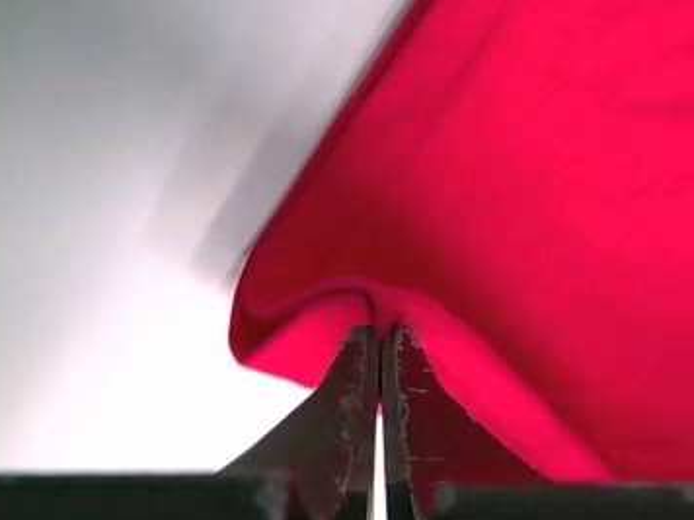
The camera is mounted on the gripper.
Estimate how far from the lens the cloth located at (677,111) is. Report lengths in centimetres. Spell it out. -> nineteen centimetres
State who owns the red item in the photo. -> I can't tell who owns it from the photo.
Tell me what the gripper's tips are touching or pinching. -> A fold of the red cloth
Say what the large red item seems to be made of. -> Soft fabric
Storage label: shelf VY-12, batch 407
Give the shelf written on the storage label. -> VY-12
